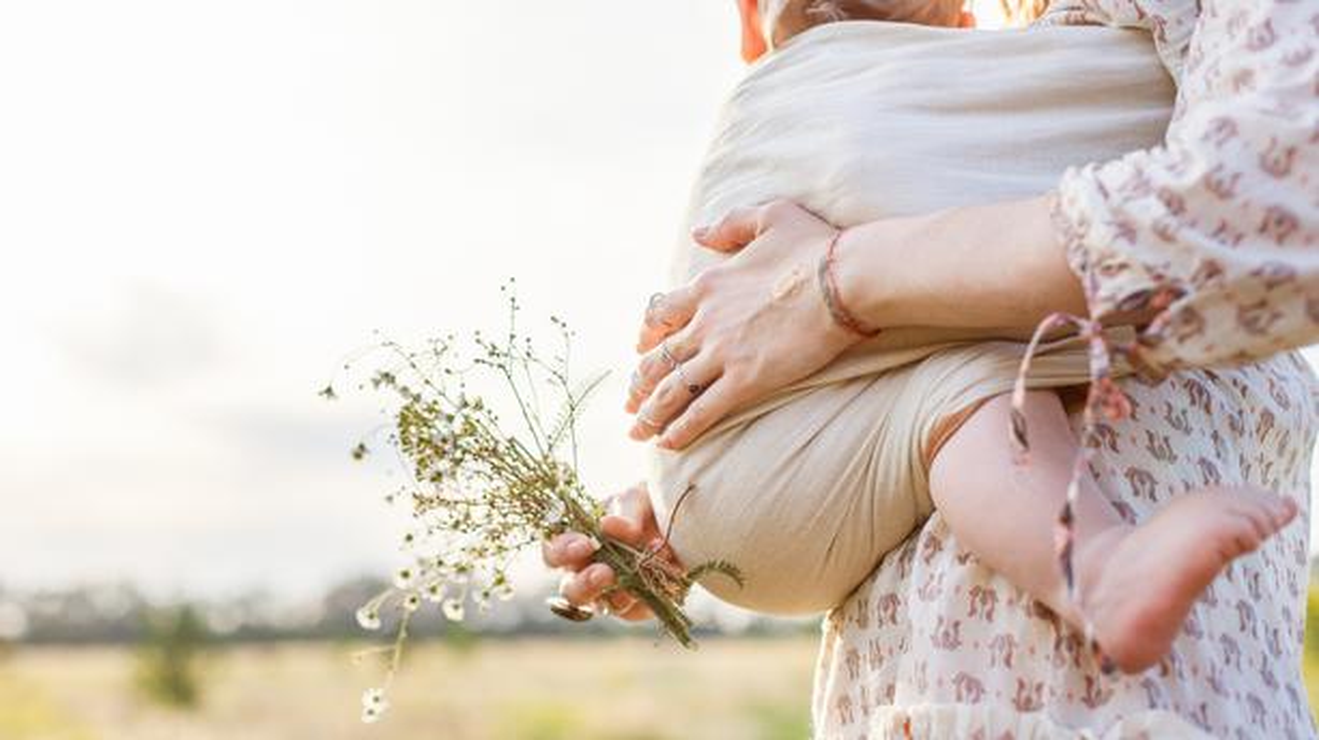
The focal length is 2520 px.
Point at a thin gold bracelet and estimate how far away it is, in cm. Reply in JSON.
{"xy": [835, 295], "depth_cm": 132.4}
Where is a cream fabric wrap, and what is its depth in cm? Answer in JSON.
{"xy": [866, 168], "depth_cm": 135.5}
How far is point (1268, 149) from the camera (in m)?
1.17
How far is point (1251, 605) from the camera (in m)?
1.30
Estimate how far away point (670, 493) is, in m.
1.43
